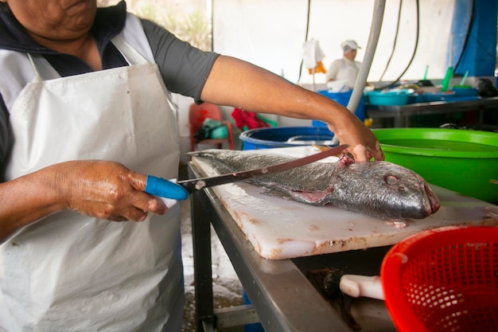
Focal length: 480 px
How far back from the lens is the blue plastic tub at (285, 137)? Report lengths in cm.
Roughly 214.2 centimetres.
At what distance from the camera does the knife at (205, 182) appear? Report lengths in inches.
Roughly 35.4 inches.
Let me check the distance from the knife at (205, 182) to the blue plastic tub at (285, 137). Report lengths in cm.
Roughly 127.6 centimetres.
